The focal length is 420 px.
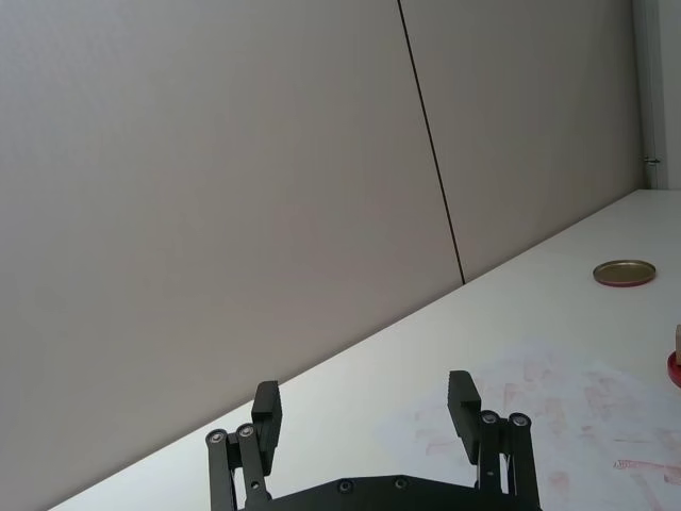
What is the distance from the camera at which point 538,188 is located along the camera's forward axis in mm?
655

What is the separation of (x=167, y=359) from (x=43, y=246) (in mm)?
158

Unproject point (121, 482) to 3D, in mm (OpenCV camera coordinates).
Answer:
(-213, 226, 401)

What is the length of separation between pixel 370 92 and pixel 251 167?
0.174 metres

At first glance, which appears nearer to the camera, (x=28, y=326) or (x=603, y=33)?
(x=28, y=326)

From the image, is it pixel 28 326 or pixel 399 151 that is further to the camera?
pixel 399 151

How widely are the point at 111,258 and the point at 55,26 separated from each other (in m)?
0.206

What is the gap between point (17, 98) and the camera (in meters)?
0.352

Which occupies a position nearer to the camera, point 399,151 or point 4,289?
point 4,289

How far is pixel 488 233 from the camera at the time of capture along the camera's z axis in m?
0.620

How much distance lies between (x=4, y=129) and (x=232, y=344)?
0.941ft

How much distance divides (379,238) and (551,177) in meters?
0.331

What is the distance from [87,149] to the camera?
1.245ft

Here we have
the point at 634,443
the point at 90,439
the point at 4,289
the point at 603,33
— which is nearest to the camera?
the point at 634,443

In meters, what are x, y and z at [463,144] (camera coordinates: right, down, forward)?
(0.167, -0.144, 0.576)

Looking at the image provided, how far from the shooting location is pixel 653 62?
2.271 feet

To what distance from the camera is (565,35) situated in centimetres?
63.8

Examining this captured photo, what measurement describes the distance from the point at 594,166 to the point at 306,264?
54.2cm

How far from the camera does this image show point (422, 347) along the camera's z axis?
0.482m

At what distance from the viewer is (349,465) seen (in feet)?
1.136

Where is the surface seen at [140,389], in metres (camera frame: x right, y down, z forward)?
(-0.206, 0.143, 0.426)

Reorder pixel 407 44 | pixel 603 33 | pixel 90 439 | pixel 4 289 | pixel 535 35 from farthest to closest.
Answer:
1. pixel 603 33
2. pixel 535 35
3. pixel 407 44
4. pixel 90 439
5. pixel 4 289

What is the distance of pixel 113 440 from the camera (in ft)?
1.376
